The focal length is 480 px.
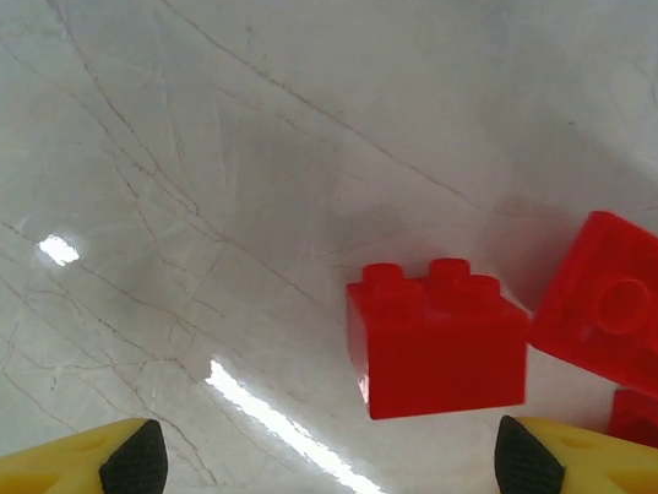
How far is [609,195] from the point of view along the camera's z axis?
0.120m

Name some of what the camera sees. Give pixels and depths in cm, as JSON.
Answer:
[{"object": "tilted red brick", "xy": [634, 309], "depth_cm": 10.1}]

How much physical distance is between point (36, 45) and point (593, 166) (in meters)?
0.129

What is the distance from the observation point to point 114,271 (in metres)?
0.111

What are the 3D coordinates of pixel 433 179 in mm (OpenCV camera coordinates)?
(25, -16, 115)

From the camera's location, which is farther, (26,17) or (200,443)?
(200,443)

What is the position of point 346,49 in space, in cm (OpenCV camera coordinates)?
(0.4, -4.3, 10.7)

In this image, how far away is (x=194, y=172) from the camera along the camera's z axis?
109 millimetres

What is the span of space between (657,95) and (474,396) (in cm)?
8.5

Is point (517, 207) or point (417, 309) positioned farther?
point (517, 207)

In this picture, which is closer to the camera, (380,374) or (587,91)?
(380,374)

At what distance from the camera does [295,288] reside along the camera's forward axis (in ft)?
0.382

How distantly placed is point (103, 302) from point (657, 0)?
0.479 ft

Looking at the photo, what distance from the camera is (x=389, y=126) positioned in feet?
0.365

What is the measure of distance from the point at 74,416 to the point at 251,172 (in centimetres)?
7.5

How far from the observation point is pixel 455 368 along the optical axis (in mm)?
94

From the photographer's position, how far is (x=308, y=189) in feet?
0.368

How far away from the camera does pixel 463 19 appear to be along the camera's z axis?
4.25 inches
